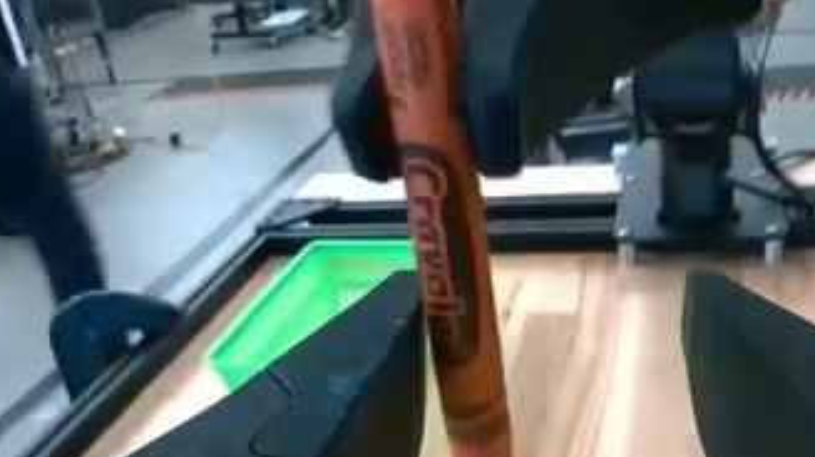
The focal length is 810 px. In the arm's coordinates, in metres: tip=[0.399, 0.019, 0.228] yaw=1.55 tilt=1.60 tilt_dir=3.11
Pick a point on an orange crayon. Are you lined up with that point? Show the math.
Orange crayon: at (421, 115)
Spot straight below the gripper: (566, 313)
Offset right in the picture ≈ -0.013 m
Offset up in the picture ≈ -0.017 m, ignoring height (the point only appears above the landing spot because of the viewpoint)
Picture right, in the arm's axes = (cos(yaw), sin(yaw)) = (cos(1.55), sin(1.55)) = (0.021, 1.000)
Picture up, in the arm's axes = (-sin(yaw), cos(yaw)) = (-1.000, 0.021)
Move = offset right × picture right + offset up × picture up = -0.013 × (0.021, 1.000) + (-0.017) × (-1.000, 0.021) = (0.017, -0.013) m
New position = tip + move = (0.399, 0.019) + (0.017, -0.013) = (0.416, 0.006) m
Length of the move = √(0.017² + (-0.013)²) = 0.021 m
Lined up (within 0.02 m)? 0.021 ≥ 0.02, so no
